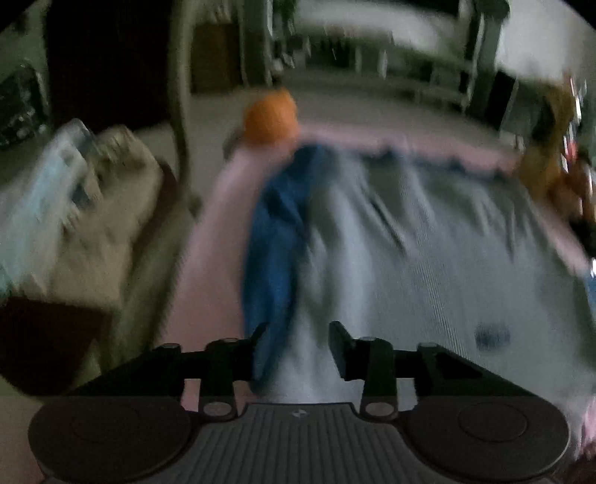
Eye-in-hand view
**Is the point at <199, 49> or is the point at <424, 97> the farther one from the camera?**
The point at <424, 97>

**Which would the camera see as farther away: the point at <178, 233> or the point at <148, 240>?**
The point at <178, 233>

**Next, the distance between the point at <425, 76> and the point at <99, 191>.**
2.40 m

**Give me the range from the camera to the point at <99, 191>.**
0.26 m

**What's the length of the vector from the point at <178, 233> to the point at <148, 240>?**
0.05 m

